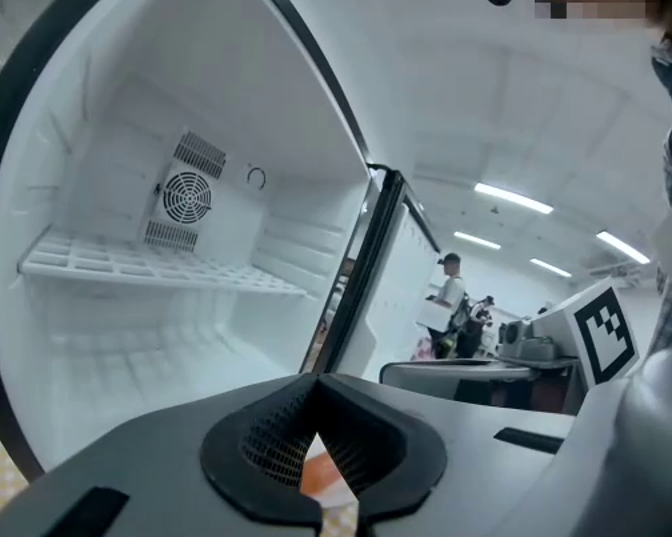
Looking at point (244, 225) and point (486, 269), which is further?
point (486, 269)

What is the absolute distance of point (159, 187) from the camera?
21.6 centimetres

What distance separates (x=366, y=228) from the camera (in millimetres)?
364

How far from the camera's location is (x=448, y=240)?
4822 millimetres

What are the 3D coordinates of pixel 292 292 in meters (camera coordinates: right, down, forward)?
(-0.070, 0.039, 0.319)

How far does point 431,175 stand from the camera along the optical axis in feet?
12.216

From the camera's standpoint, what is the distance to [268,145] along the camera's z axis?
31.0 centimetres

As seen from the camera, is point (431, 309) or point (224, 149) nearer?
point (224, 149)

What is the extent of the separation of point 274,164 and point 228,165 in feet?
0.323

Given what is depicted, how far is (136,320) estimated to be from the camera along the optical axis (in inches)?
9.01

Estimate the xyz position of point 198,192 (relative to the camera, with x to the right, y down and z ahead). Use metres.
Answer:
(-0.215, -0.124, 0.266)

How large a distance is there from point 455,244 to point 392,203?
527.7cm

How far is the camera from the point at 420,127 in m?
2.683

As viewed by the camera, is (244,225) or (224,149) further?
(244,225)

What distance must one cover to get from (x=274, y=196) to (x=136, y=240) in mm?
279

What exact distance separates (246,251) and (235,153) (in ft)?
0.641

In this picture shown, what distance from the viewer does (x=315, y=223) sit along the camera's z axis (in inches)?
14.59

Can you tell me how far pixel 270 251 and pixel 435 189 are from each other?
466.0 cm

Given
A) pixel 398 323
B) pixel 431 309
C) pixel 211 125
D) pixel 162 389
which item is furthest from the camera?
pixel 431 309

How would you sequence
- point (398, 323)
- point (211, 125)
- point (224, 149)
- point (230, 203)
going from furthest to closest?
point (398, 323) → point (230, 203) → point (224, 149) → point (211, 125)

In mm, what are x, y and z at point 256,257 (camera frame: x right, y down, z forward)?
(-169, -24, 411)

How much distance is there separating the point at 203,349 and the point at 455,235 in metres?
5.582

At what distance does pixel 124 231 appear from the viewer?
18.9 centimetres
